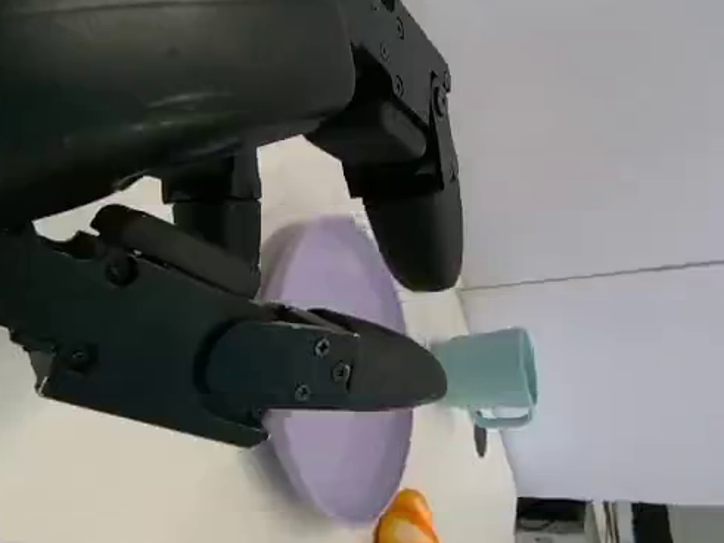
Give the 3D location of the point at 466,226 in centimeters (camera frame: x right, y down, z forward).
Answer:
(12.1, -5.2, 67.3)

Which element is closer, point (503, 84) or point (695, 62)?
point (695, 62)

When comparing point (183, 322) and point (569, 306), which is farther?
point (569, 306)

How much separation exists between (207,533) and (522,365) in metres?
0.351

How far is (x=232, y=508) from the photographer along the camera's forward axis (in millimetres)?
295

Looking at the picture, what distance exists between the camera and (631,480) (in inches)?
30.93

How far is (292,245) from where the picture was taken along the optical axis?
34.6 cm

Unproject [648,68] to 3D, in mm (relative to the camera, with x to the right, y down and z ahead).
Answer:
(254, -181, 506)

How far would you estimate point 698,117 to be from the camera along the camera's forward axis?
20.08 inches

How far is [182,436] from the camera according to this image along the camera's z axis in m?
0.270

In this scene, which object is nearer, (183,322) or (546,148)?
(183,322)

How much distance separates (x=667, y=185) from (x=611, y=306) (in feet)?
0.518

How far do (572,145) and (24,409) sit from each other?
0.522 meters

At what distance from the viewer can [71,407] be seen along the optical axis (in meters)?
0.218

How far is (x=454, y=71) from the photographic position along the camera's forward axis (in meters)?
0.577

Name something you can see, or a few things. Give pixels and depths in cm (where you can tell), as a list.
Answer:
- mug (490,371): 55.7 cm
- plate (341,415)

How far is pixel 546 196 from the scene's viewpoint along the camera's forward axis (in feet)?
2.014

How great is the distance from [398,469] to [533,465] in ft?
1.619
